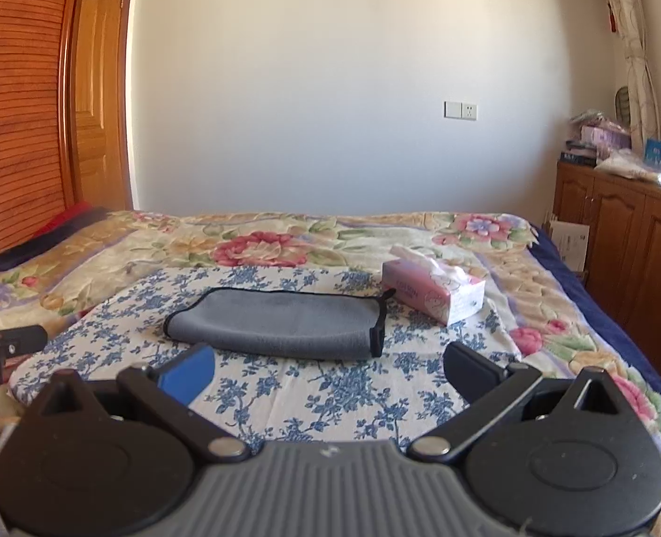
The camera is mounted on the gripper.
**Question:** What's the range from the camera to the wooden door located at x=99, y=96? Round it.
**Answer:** 1.5m.

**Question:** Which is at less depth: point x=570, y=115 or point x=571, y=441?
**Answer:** Point x=571, y=441.

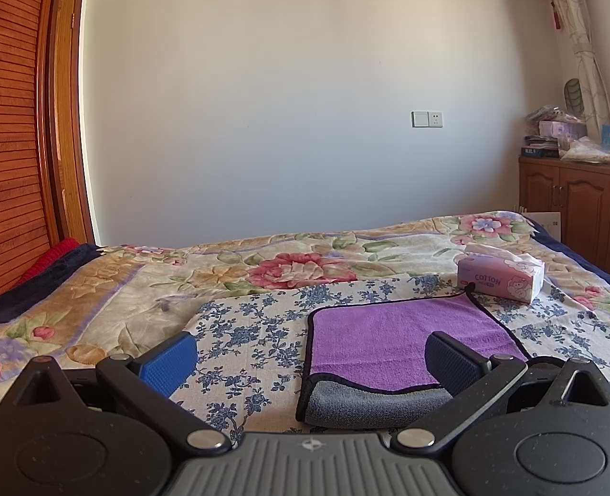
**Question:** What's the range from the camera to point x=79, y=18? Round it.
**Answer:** 1.5m.

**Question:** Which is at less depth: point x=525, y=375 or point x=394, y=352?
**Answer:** Point x=525, y=375.

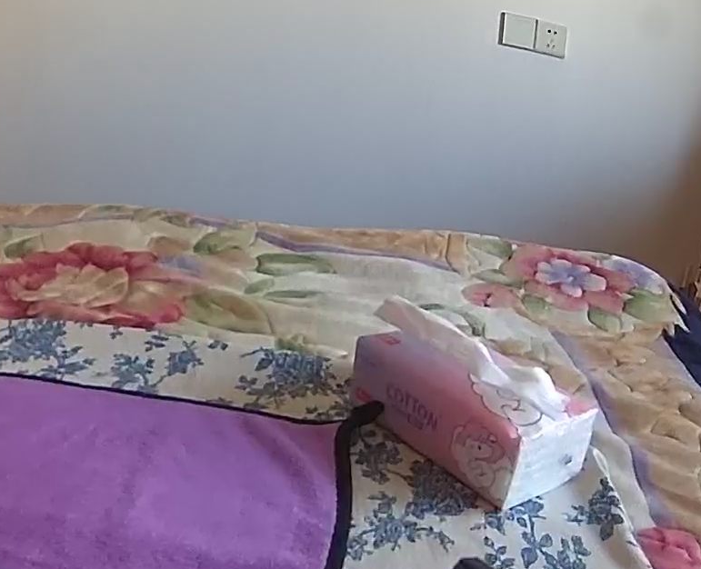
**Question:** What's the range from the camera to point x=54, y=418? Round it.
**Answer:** 0.4m.

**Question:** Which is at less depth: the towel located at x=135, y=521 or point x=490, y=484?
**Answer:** The towel located at x=135, y=521.

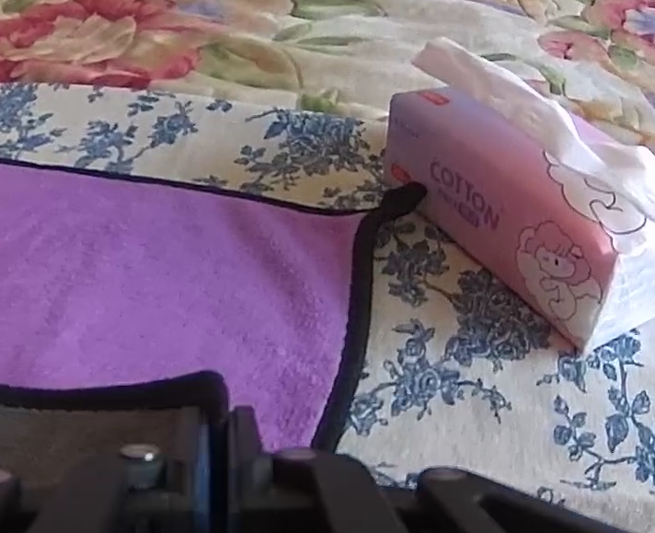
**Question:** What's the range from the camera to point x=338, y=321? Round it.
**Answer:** 0.3m.

